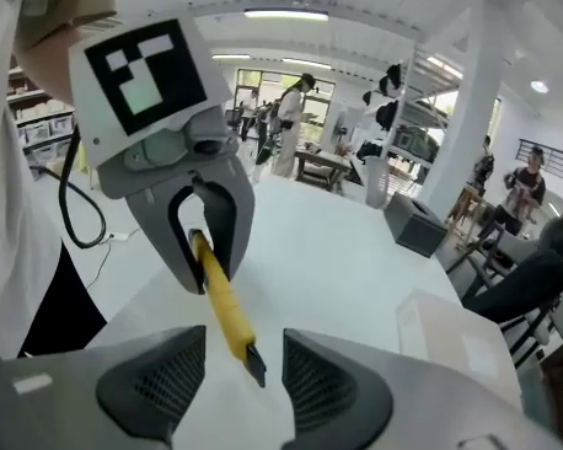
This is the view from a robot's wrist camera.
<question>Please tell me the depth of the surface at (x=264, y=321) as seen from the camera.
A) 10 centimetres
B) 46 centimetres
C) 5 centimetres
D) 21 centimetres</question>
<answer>D) 21 centimetres</answer>
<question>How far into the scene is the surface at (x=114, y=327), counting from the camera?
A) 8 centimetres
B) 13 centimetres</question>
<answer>B) 13 centimetres</answer>
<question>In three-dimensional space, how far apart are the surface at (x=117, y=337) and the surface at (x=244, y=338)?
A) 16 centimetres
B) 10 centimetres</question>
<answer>A) 16 centimetres</answer>
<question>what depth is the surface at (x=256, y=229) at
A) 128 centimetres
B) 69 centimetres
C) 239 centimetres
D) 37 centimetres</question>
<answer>D) 37 centimetres</answer>
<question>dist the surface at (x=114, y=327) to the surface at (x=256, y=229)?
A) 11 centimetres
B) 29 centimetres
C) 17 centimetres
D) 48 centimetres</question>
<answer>B) 29 centimetres</answer>
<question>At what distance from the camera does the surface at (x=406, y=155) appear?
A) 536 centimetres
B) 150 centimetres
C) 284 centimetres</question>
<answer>B) 150 centimetres</answer>
